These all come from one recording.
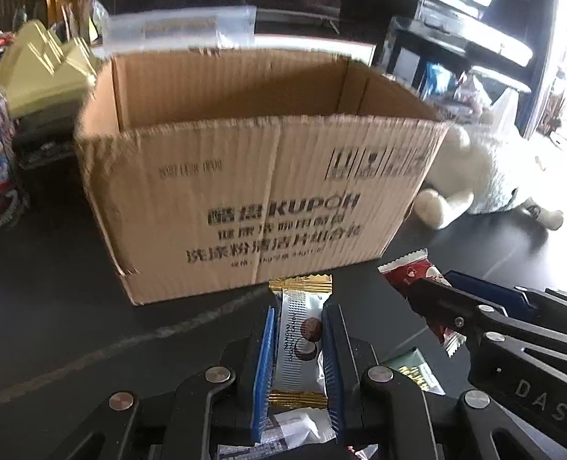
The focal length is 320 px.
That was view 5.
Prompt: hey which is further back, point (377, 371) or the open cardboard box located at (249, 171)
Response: the open cardboard box located at (249, 171)

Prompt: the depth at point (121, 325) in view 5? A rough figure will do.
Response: 22 centimeters

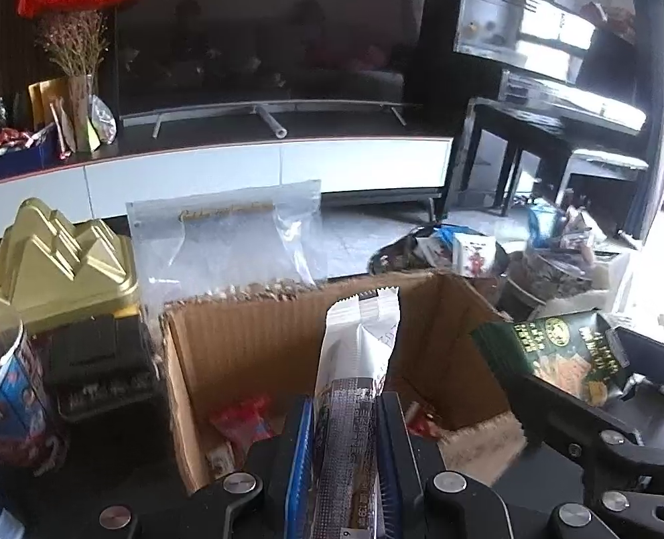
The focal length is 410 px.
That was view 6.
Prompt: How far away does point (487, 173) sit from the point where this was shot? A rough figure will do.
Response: 206 centimeters

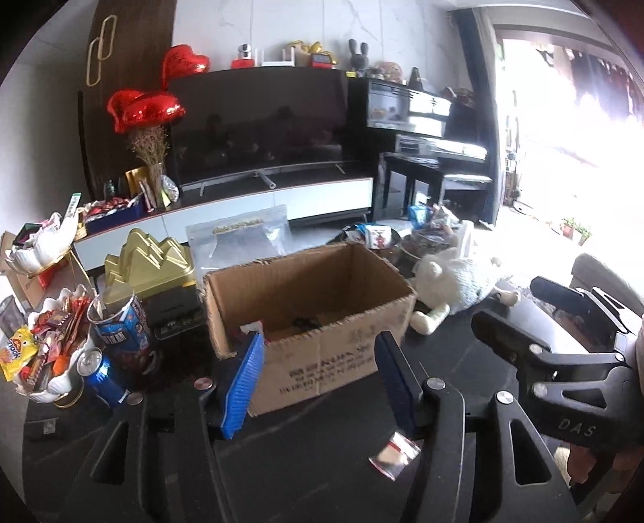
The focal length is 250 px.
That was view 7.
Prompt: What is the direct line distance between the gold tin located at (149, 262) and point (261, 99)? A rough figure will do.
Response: 136 centimeters

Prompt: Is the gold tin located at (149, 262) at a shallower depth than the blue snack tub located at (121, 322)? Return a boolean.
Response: false

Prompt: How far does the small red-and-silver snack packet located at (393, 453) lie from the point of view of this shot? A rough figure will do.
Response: 24 centimeters

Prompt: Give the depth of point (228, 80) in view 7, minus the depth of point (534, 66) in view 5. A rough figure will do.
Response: -34 centimeters

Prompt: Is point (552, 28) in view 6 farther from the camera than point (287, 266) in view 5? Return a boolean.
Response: true

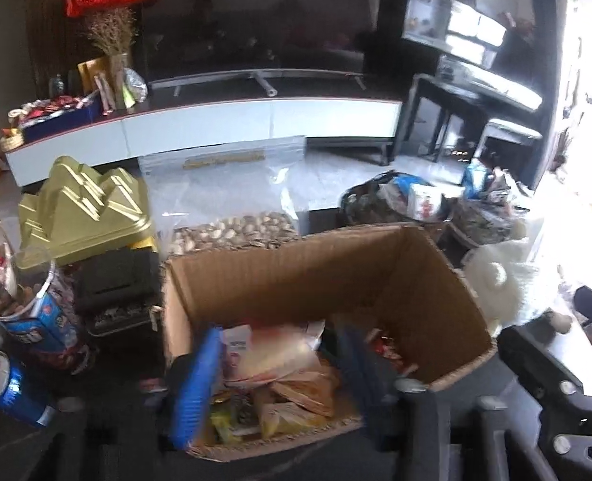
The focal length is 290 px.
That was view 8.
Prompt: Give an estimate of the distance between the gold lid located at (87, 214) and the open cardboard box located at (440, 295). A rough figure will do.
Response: 39 centimeters

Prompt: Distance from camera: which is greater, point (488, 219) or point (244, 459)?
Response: point (488, 219)

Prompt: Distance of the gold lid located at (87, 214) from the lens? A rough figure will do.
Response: 28 centimeters

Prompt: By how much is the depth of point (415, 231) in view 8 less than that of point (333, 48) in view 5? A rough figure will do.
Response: 101 centimeters

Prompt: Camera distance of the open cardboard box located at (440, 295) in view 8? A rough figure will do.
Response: 25 centimeters

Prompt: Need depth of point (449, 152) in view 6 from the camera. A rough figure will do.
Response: 153 centimeters

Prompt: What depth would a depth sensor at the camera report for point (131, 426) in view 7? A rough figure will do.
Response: 5 centimeters

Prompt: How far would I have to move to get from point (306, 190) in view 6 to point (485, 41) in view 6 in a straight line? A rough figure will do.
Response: 152 centimeters

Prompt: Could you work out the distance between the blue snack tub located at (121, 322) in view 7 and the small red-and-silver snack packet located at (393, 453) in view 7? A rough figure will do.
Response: 41 centimeters

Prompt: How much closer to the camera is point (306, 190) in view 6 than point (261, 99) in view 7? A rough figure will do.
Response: 80 centimeters

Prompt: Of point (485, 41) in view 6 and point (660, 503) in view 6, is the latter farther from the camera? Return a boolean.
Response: false

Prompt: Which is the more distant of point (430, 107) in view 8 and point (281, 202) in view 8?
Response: point (430, 107) in view 8

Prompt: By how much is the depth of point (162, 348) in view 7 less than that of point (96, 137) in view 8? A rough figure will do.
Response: 62 centimeters

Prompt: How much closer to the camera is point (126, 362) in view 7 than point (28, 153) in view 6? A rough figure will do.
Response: 70 centimeters

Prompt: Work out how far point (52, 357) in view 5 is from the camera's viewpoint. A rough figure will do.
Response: 18 centimeters

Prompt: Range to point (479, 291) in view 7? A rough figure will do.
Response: 44 centimeters

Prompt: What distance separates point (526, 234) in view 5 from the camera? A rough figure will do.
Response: 38 centimeters

